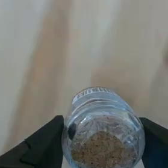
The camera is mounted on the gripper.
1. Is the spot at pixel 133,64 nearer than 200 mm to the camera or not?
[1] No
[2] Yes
2
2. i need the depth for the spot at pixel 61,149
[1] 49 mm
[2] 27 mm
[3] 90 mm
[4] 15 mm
3
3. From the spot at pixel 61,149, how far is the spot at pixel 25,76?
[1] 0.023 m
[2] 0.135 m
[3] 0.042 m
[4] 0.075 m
4
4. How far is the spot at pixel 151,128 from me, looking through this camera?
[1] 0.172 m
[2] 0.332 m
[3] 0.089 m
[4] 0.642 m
3
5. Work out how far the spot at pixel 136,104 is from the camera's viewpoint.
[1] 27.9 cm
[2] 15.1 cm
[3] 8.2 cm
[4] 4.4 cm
2
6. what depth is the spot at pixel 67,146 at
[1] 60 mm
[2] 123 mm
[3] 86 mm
3
